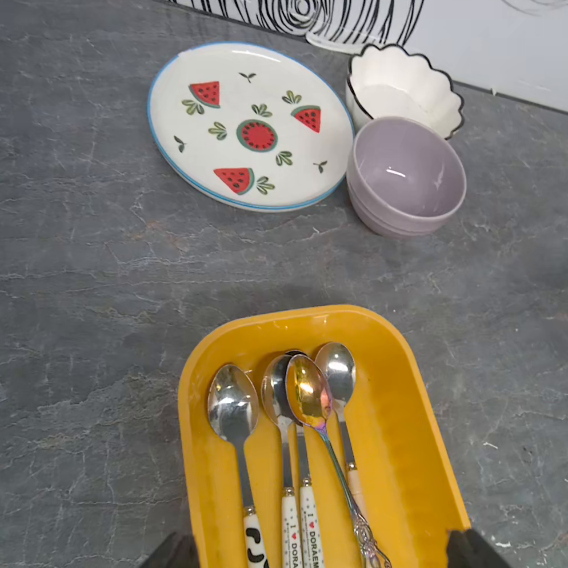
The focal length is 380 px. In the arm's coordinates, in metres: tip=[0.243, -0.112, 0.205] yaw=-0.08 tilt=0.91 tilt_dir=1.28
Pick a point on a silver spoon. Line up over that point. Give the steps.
Silver spoon: pixel (231, 400)
Going straight down, the gripper lands at: (247, 524)
Gap right in the image ~ -0.018 m
Gap up in the image ~ 0.077 m
Image right, in the arm's axes = (cos(yaw), sin(yaw)) = (cos(-0.08), sin(-0.08)) = (0.997, -0.080)
Image up, in the arm's axes = (-sin(yaw), cos(yaw)) = (0.080, 0.997)
Move = gap right * image right + gap up * image up = -0.018 * (0.997, -0.080) + 0.077 * (0.080, 0.997) = (-0.012, 0.078) m
New position = tip + move = (0.243, -0.112) + (-0.012, 0.078) = (0.231, -0.034) m
Length of the move = sqrt((-0.012)**2 + 0.078**2) = 0.079 m
Lined up before moving (within 0.02 m)? 0.079 >= 0.02, so no
